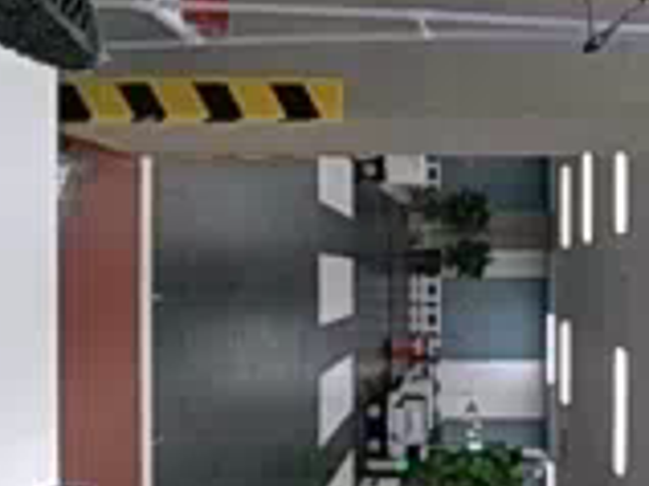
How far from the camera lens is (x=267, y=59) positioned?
215.8 centimetres

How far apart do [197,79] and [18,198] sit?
5.325 ft

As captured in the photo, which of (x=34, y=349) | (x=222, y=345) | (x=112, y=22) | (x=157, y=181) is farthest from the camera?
(x=222, y=345)

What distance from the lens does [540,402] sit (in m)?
10.85

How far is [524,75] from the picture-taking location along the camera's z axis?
2.07 metres

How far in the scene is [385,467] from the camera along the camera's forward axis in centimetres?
944.0

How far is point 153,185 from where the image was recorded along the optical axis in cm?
332.1

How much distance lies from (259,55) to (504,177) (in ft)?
30.76

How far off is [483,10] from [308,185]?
14.025 feet

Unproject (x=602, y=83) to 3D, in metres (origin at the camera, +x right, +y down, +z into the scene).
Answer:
(0.657, -0.376, 2.035)

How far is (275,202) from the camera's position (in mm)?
5265

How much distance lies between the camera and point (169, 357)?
3.47 m

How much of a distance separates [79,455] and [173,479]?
860 millimetres

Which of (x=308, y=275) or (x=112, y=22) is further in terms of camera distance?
(x=308, y=275)

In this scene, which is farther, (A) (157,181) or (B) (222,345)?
(B) (222,345)

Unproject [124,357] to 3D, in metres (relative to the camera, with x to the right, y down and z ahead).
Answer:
(-0.652, 0.384, 3.040)

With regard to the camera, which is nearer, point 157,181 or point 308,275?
point 157,181

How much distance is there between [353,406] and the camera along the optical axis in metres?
8.44

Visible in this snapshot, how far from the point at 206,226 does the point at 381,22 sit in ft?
6.55

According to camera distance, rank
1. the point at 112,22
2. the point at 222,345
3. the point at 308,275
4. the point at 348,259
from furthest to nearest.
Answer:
1. the point at 348,259
2. the point at 308,275
3. the point at 222,345
4. the point at 112,22

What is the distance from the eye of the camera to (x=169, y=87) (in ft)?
7.25

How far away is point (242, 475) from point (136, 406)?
1.54 m

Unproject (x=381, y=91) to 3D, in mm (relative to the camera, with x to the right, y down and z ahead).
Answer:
(143, -361, 2136)
